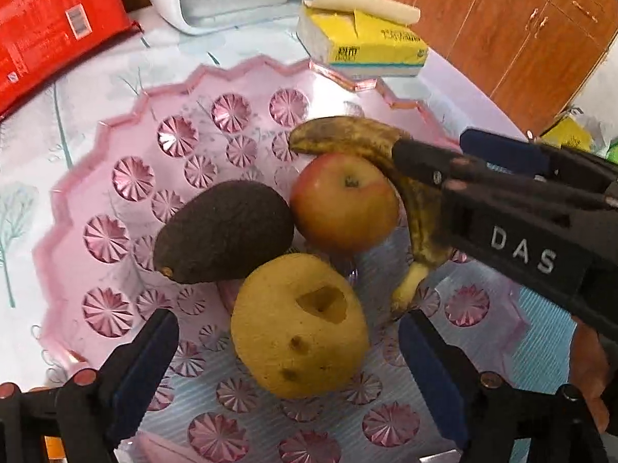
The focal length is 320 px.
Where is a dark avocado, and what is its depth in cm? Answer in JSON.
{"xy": [225, 231], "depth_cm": 16.1}
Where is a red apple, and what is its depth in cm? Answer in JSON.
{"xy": [343, 203], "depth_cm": 17.0}
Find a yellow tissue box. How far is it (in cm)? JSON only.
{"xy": [364, 41], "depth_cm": 28.3}
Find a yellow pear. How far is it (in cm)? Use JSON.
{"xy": [300, 326], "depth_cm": 12.8}
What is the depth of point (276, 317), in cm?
13.2
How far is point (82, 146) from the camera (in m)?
0.242
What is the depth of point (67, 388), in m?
0.063
